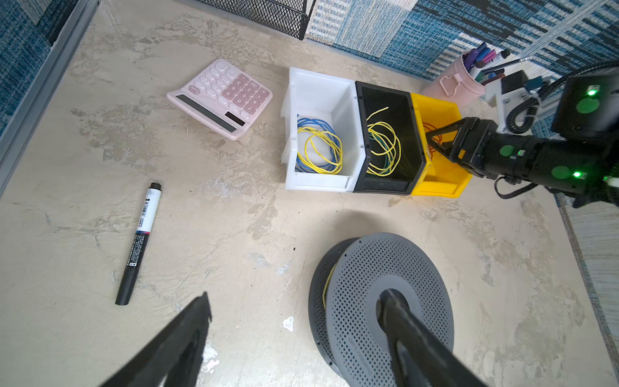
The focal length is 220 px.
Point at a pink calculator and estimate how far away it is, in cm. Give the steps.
Location: (224, 98)
Opposite edges: (194, 77), (255, 120)
Span in the image = sqrt((255 - 194)**2 + (120 - 77)**2) = 75 px
Actual span ~ 12.0 cm
Depth = focal length * actual span / span in the image = 220 * 12.0 / 75 = 35.2 cm
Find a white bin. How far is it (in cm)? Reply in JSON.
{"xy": [321, 95], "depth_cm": 39.5}
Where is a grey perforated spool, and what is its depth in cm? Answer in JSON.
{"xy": [383, 262], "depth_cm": 30.9}
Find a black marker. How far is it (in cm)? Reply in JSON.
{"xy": [153, 194], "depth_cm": 30.1}
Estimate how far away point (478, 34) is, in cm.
50.8
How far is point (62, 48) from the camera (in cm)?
36.5
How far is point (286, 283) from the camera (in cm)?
32.8
